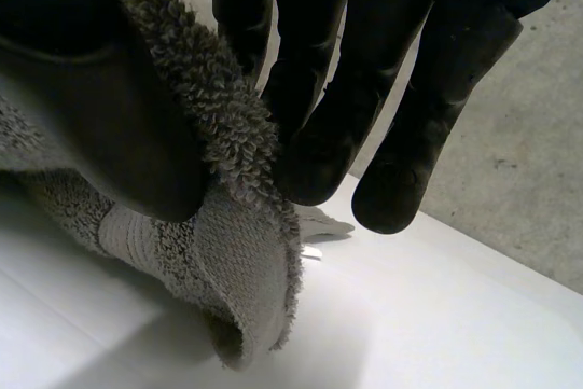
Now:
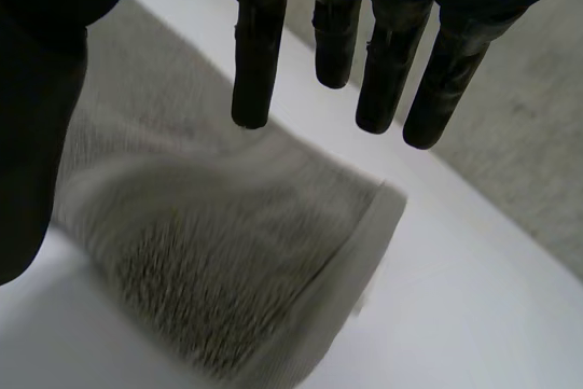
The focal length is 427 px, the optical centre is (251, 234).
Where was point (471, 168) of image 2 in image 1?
[472, 224]
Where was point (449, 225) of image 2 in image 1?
[475, 283]
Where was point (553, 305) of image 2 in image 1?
out of view
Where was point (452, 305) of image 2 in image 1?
[513, 364]
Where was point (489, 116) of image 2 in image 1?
[475, 174]
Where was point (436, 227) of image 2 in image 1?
[466, 288]
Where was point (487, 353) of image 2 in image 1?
out of view
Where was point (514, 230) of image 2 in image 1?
[532, 274]
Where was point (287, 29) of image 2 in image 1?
hidden
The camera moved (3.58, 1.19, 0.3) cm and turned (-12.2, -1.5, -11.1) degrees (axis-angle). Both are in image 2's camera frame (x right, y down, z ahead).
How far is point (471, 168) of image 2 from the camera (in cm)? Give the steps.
Same point in image 1: (472, 224)
Lens distortion: small
Corrected for the turn = (472, 224) rotated by (12.2, 1.5, 11.1) degrees = (497, 177)
Shift in x = 497 - 471 = 26 px
Pixels from centre = 497 - 251 = 246 px
Depth = (focal length × move right - pixels from centre × move ahead) / shift = (427 × 3.58 - 246 × 0.3) / 26 = (1528.66 - 73.8) / 26 = 1454.86 / 26 = 56.0 cm
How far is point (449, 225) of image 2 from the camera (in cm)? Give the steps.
Same point in image 1: (475, 283)
Lens distortion: small
Corrected for the turn = (475, 283) rotated by (12.2, 1.5, 11.1) degrees = (482, 236)
Shift in x = 482 - 449 = 33 px
Pixels from centre = 482 - 251 = 231 px
Depth = (focal length × move right - pixels from centre × move ahead) / shift = (427 × 3.58 - 231 × 0.3) / 33 = (1528.66 - 69.3) / 33 = 1459.36 / 33 = 44.2 cm
